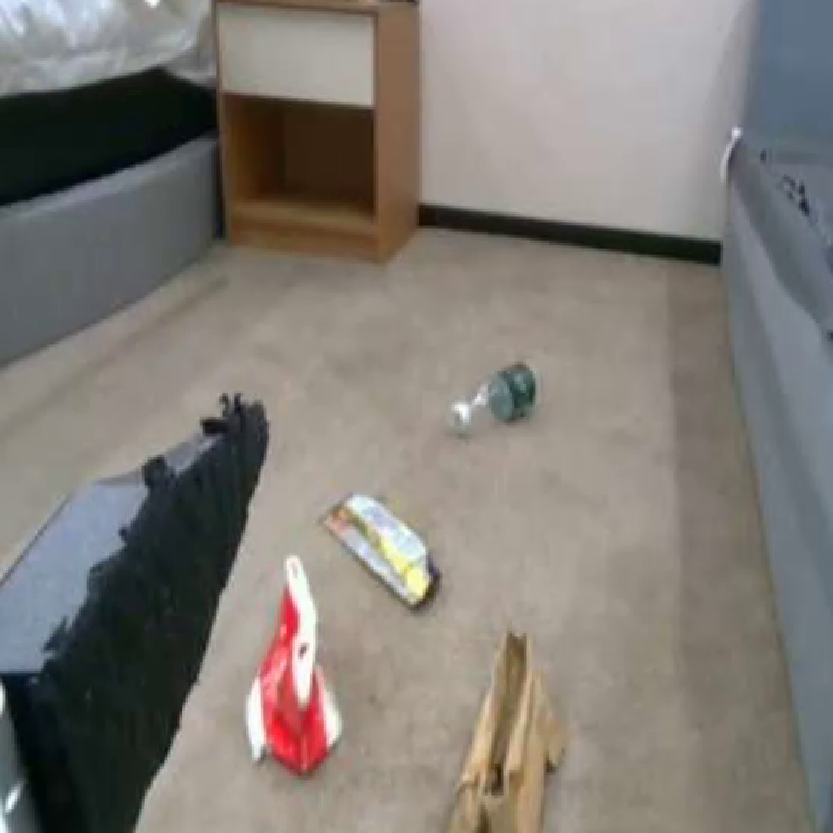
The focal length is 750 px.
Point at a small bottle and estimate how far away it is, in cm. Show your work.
Location: (509, 393)
Edges: (451, 424), (535, 382)
Apparent size = sqrt((535 - 451)**2 + (424 - 382)**2) = 94 px
Actual size ~ 15.2 cm
Depth = focal length * actual size / apparent size = 750 * 15.2 / 94 = 121.3 cm
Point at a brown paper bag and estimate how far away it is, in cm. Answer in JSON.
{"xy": [520, 740], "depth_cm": 64.9}
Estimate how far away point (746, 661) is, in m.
0.82
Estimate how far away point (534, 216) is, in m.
2.01
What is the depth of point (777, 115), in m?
1.68
